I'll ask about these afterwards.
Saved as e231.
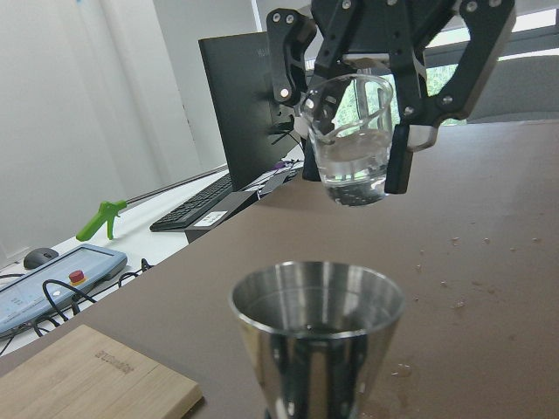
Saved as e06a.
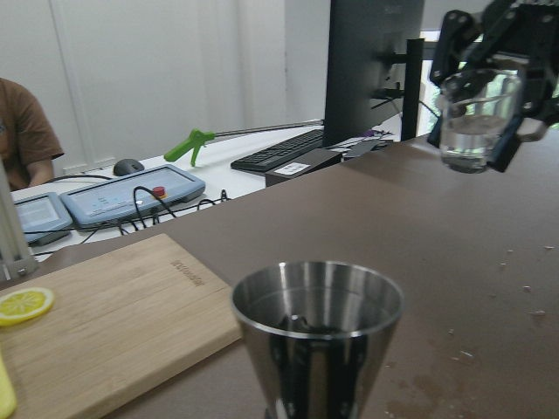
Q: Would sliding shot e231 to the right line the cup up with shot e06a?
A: Yes
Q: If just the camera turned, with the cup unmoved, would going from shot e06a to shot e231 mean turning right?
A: Yes
